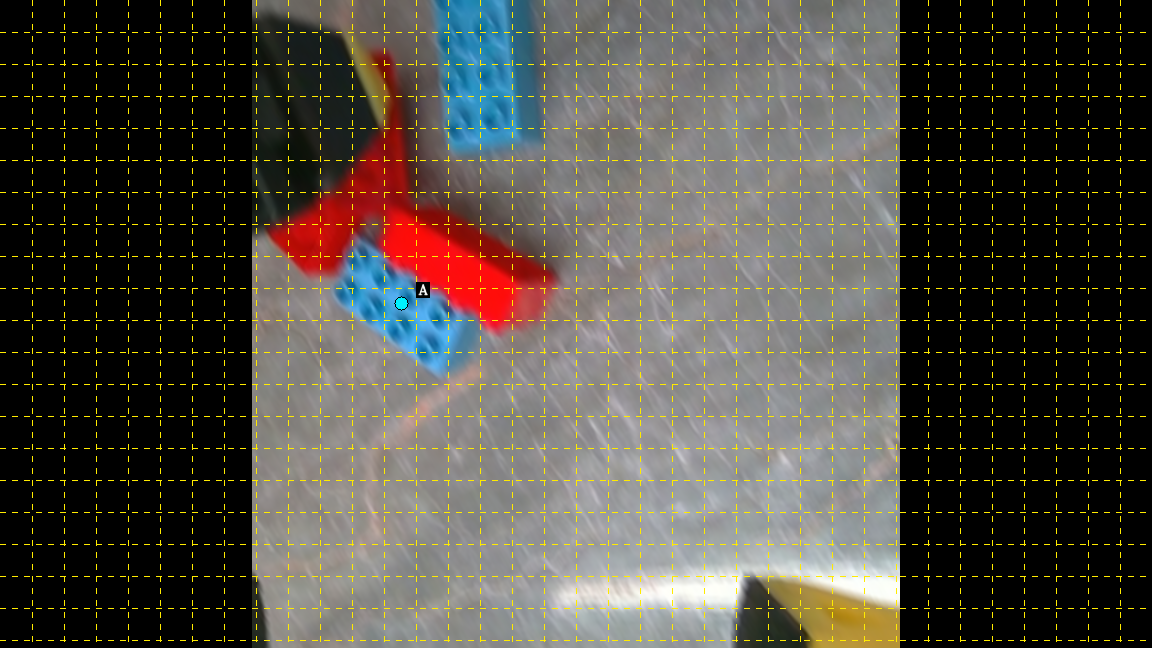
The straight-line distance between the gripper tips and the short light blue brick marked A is 0.21 m.
